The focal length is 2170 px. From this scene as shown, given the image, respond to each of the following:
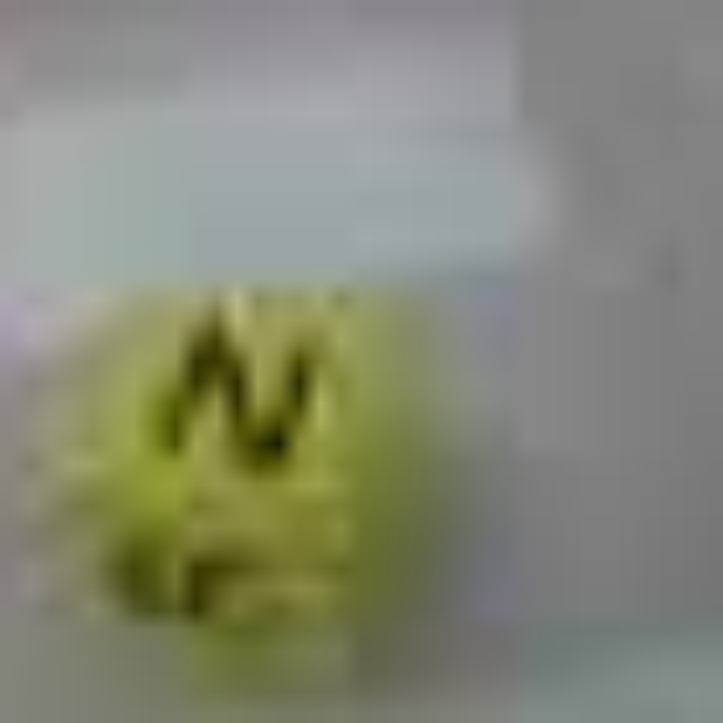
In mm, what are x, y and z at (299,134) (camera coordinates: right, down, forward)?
(-10, -36, 349)

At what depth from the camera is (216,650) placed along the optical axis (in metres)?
0.275

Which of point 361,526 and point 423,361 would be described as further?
point 423,361

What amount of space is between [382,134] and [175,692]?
0.358 feet

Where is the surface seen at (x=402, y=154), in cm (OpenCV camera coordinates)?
(0.7, -3.3, 34.6)

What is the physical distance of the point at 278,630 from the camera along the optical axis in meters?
0.268

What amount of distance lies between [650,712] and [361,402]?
0.184 feet

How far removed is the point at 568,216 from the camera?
0.337m

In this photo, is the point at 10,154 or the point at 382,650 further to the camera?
the point at 10,154

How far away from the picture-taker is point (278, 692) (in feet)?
0.915

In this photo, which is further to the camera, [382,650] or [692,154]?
[692,154]

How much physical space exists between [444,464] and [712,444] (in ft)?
0.126

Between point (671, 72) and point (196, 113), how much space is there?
0.078 m

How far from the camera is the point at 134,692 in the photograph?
279 mm

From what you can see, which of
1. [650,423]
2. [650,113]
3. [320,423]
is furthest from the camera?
[650,113]

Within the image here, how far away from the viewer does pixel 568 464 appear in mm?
305

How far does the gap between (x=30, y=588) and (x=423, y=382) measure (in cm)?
6.5

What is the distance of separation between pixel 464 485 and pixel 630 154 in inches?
2.88

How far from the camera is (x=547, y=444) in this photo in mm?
307

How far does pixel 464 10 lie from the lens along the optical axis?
366 mm

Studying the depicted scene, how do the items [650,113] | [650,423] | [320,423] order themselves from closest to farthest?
[320,423], [650,423], [650,113]

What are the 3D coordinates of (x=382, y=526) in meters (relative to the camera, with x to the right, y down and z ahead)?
(0.003, 0.022, 0.281)

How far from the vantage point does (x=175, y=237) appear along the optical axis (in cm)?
33.3
